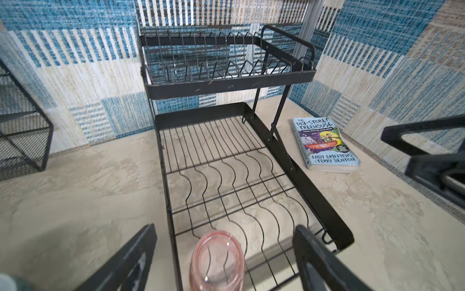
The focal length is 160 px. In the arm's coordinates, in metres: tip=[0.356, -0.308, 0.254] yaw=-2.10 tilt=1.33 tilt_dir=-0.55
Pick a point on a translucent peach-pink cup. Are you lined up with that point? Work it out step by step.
Translucent peach-pink cup: pixel (216, 262)
Spot straight below the gripper: (214, 283)
Error right in the image ≈ 0.002 m
Error up in the image ≈ 0.019 m
Image right, in the arm's axes = (cos(yaw), sin(yaw)) = (cos(-2.10), sin(-2.10)) = (-0.505, -0.863)
Image up, in the arm's axes = (-sin(yaw), cos(yaw)) = (0.863, -0.505)
Move = error right × image right + error up × image up = 0.002 × (-0.505, -0.863) + 0.019 × (0.863, -0.505) = (0.015, -0.011) m
Target = tip + move = (0.356, -0.308) + (0.015, -0.011) = (0.371, -0.319) m
Length of the move = √(0.015² + (-0.011)²) = 0.019 m
Lined up (within 0.02 m)? 0.019 < 0.02, so yes
